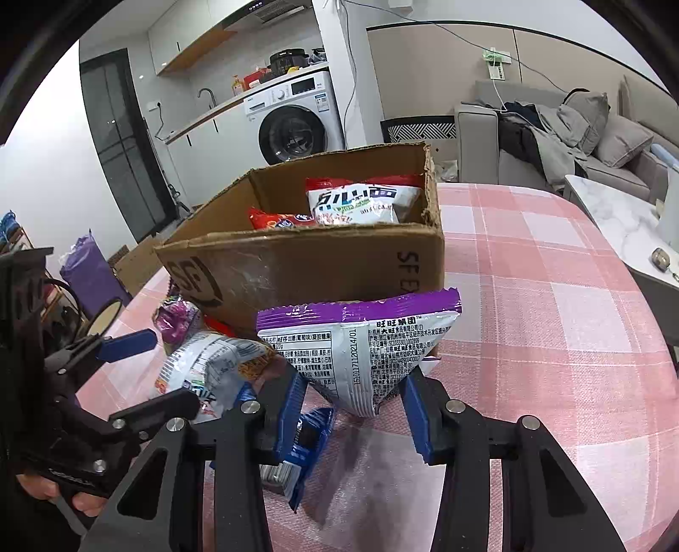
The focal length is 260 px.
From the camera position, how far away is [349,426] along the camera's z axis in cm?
15.8

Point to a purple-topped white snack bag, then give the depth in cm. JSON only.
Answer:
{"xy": [361, 340], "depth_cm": 9.4}

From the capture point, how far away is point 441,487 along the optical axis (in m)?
0.115

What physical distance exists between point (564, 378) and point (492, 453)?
0.456ft

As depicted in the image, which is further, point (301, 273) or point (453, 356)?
point (453, 356)

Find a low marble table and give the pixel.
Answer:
(615,221)

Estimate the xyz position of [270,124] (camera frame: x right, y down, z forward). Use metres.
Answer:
(-0.624, -1.314, 1.643)

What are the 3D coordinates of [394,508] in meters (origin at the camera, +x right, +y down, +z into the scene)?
(0.025, 0.123, 0.111)

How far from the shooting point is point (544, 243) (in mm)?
258

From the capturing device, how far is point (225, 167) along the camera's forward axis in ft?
7.042

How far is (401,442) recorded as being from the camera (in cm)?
14.3

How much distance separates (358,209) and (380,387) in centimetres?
10.4

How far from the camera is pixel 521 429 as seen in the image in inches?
2.41

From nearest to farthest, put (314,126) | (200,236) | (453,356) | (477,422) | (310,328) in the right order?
(477,422) → (310,328) → (453,356) → (200,236) → (314,126)

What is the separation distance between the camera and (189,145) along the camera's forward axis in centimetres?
205.8

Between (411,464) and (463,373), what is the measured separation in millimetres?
74

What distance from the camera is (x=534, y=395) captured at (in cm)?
14.0

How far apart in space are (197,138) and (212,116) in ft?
1.129

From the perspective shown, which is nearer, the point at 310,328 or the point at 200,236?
the point at 310,328

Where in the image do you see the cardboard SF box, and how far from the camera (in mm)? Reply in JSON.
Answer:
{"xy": [323, 263], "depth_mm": 126}
